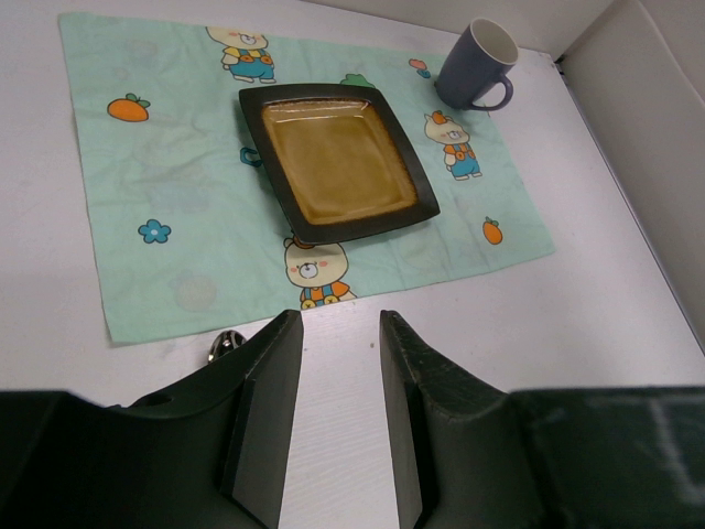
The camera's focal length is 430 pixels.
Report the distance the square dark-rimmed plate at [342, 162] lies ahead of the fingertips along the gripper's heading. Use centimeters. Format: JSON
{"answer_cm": 33.3}
